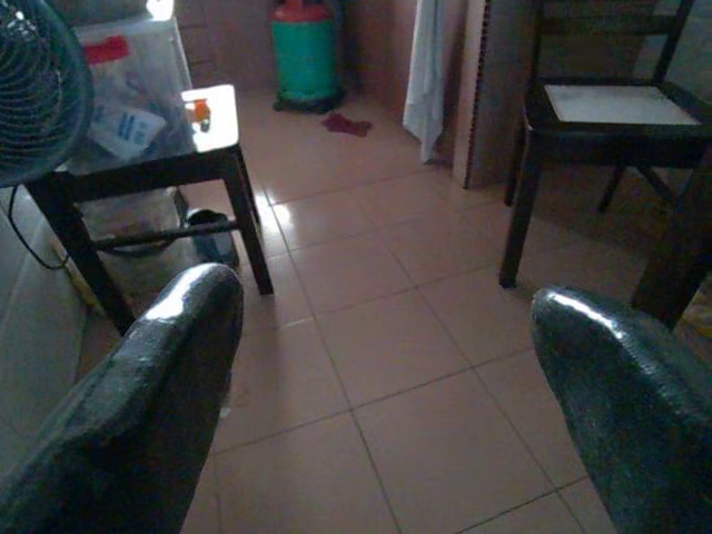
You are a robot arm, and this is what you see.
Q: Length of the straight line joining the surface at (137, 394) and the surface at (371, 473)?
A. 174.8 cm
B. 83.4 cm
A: B
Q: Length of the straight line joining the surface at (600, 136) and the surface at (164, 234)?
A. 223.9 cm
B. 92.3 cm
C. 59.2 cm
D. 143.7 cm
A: B
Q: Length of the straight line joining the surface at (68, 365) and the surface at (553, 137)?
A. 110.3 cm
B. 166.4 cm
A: A
